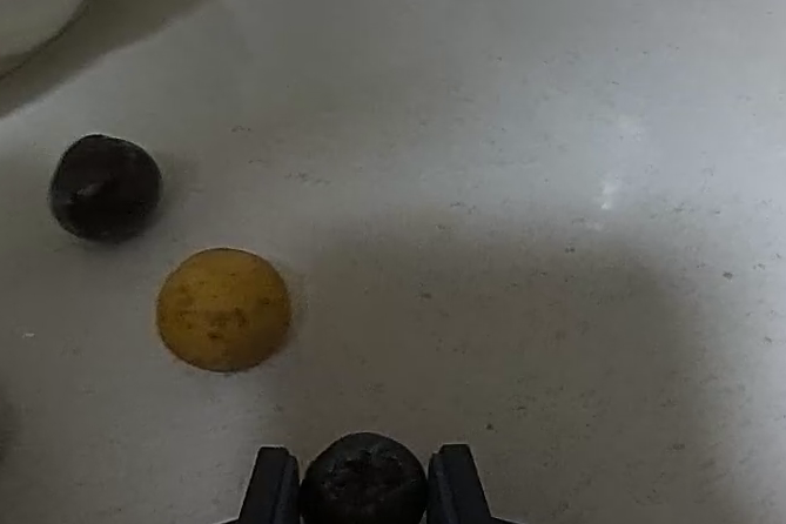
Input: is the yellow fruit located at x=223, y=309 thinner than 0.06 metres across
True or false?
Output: True
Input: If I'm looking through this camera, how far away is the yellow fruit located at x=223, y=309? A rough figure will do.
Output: About 14 centimetres from the camera.
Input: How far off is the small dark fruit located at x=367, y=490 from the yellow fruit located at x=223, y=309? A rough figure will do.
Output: Around 5 centimetres.
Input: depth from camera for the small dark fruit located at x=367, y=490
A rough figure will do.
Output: 12 centimetres or so.
